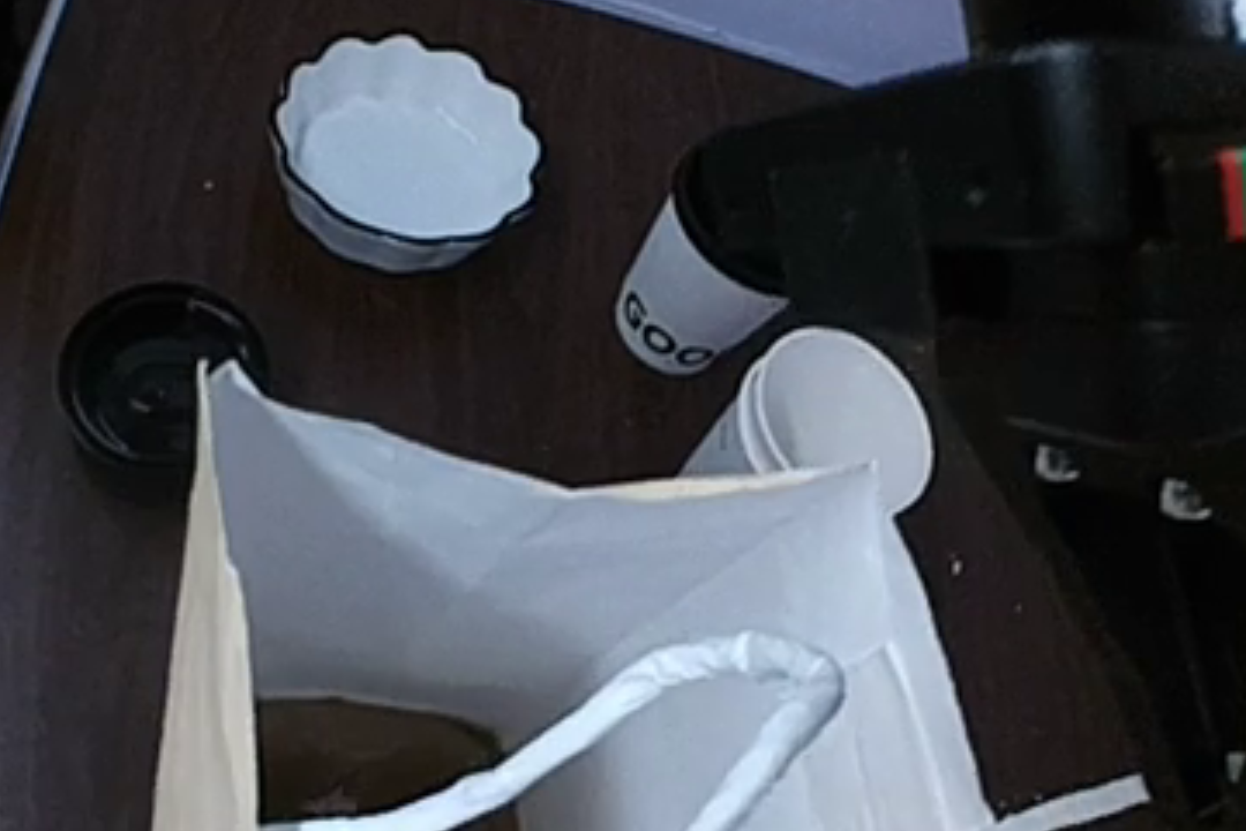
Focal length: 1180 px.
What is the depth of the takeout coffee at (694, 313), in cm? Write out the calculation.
Physical size ≈ 6.5 cm
Endpoints: (634, 259), (732, 348)
Size in the image = √((732 - 634)² + (348 - 259)²) = 132 px
Depth = focal length · physical size / size in the image = 1180 · 6.5 / 132 = 58.1 cm
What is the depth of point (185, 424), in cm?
47.5
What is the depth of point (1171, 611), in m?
0.132
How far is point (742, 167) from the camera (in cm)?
11.2
